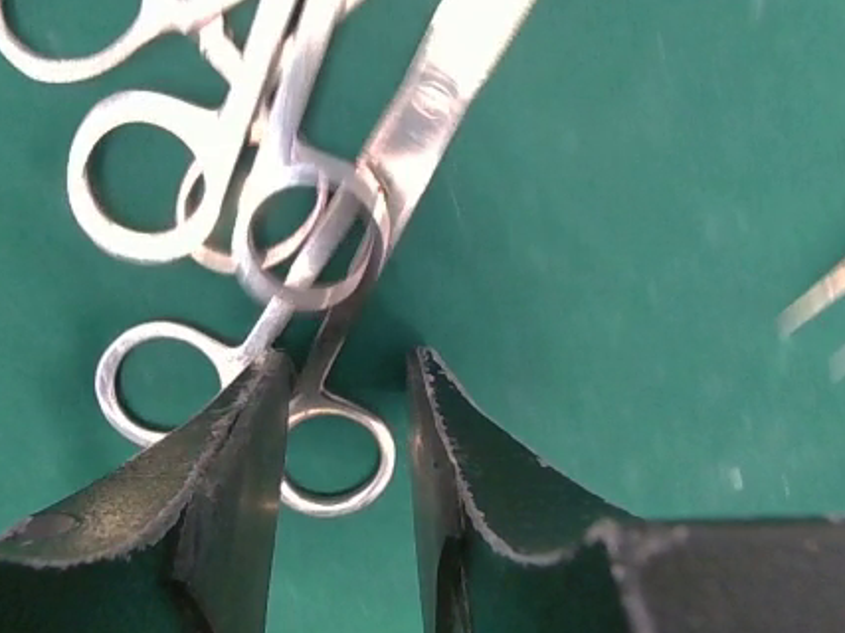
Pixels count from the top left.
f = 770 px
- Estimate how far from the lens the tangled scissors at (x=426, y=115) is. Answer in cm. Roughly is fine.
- 14 cm.
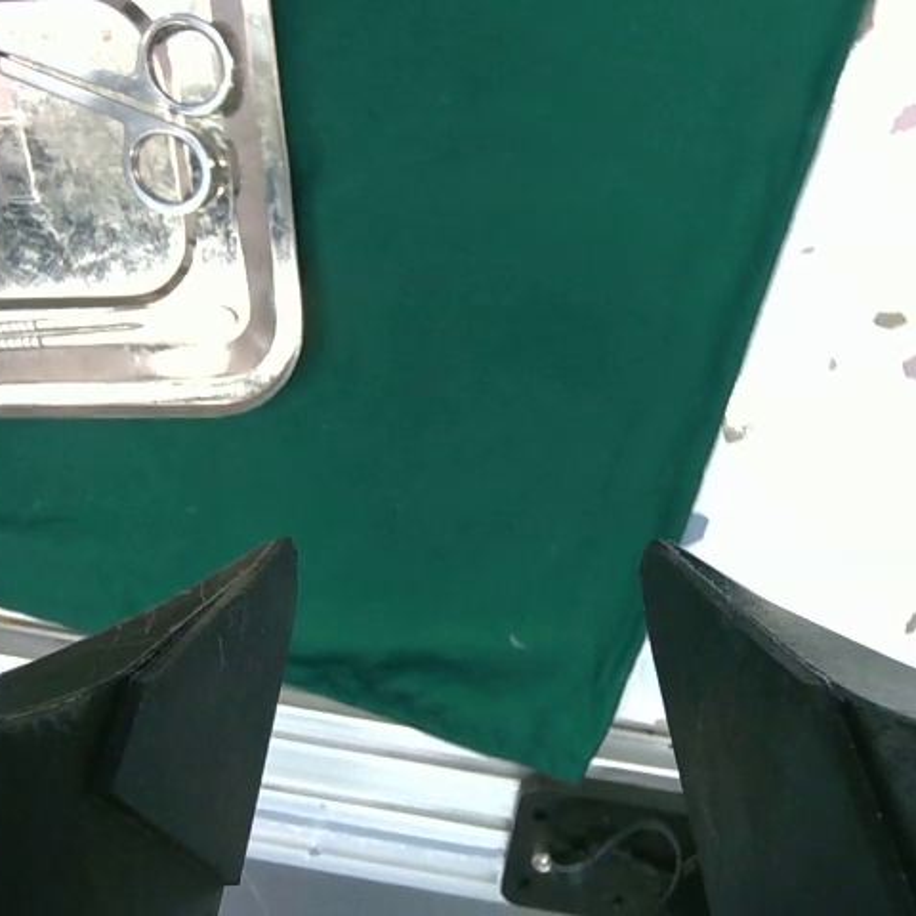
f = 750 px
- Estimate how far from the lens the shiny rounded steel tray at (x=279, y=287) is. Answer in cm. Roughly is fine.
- 24 cm.
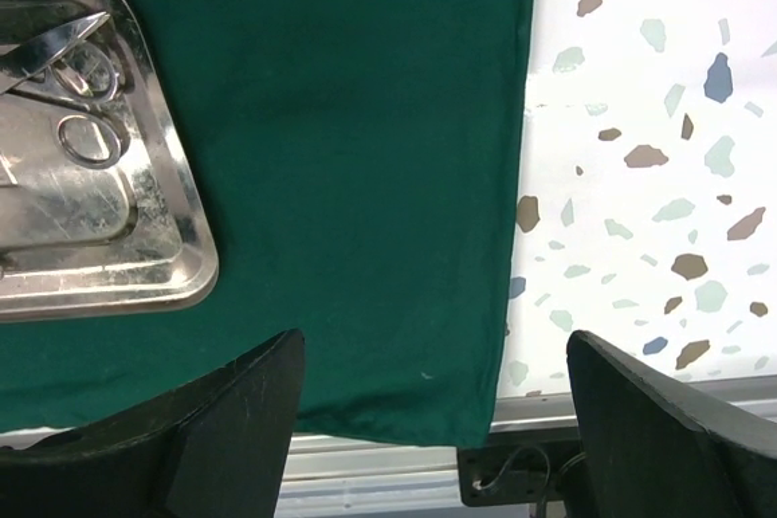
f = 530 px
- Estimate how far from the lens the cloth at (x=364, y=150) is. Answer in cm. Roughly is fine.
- 24 cm.
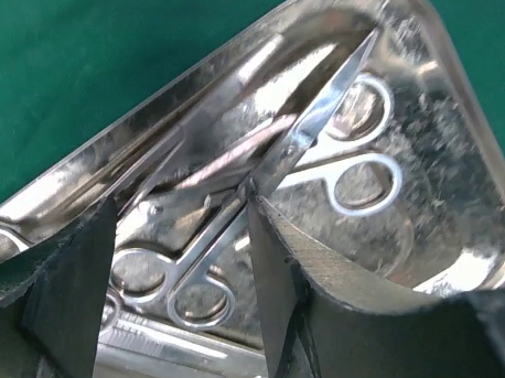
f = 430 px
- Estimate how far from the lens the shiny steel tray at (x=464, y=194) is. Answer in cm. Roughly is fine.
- 17 cm.
